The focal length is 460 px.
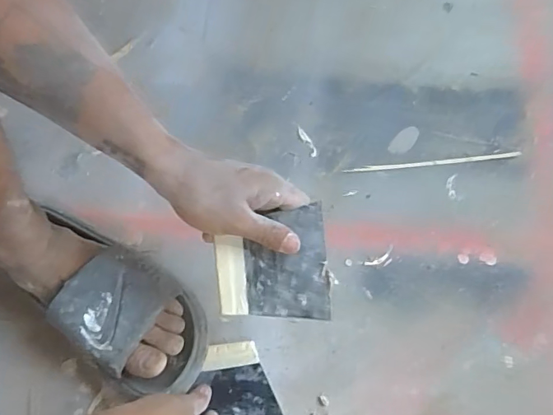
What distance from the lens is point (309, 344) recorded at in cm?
51.7

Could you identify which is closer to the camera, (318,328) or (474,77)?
(318,328)

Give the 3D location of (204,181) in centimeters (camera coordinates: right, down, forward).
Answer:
(-5.8, -2.1, 37.5)

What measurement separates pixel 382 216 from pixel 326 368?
0.191 m

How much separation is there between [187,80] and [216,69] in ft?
0.132

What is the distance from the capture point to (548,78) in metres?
0.609

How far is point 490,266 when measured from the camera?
540mm

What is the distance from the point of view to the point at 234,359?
51.0 cm

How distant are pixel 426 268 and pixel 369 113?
21.0cm

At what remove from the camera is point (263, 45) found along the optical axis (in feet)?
2.026

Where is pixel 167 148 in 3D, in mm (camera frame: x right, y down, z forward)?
(-85, -46, 364)

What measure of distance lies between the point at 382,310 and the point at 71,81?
1.287ft

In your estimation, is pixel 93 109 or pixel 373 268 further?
pixel 373 268

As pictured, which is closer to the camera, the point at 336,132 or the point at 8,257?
the point at 8,257

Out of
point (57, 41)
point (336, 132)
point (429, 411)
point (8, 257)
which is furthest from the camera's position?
point (336, 132)

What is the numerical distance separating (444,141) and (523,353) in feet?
0.882

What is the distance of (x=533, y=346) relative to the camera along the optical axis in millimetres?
513

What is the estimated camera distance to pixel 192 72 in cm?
61.6

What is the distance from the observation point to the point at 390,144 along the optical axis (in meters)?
0.586

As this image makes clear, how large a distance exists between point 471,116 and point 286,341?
14.52 inches

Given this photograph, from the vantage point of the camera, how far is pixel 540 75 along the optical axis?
610mm

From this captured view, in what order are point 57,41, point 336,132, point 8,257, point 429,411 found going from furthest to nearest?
point 336,132 > point 429,411 > point 8,257 > point 57,41

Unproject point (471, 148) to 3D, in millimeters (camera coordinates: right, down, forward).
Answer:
(246, -74, 580)
